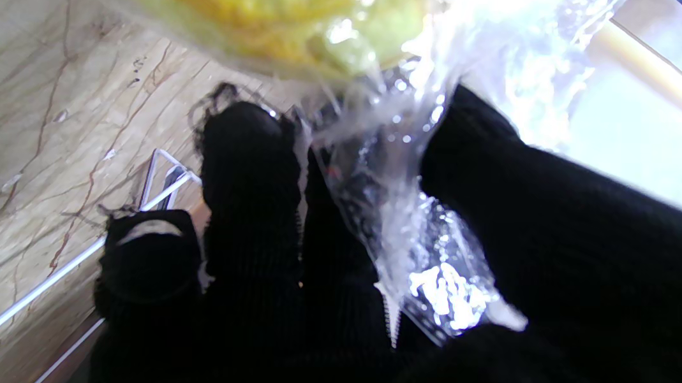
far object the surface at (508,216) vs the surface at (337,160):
The surface at (337,160)
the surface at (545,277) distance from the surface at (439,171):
3.3 centimetres
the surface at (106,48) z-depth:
13.7 centimetres
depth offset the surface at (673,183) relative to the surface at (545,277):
68.4 centimetres
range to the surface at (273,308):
7.5 centimetres
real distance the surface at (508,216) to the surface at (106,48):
16.0 centimetres
